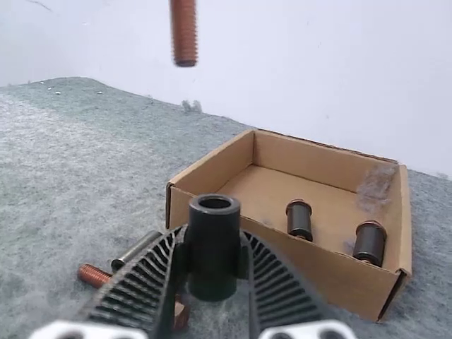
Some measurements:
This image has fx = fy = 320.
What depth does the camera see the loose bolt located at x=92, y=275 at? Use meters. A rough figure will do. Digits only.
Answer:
0.20
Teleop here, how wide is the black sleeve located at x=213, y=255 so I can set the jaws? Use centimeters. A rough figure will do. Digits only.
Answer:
2
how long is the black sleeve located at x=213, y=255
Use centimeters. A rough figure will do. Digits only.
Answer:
4
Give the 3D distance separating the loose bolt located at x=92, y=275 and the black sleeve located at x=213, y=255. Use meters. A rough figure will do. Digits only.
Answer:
0.12
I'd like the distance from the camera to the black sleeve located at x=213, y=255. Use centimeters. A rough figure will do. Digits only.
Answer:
11
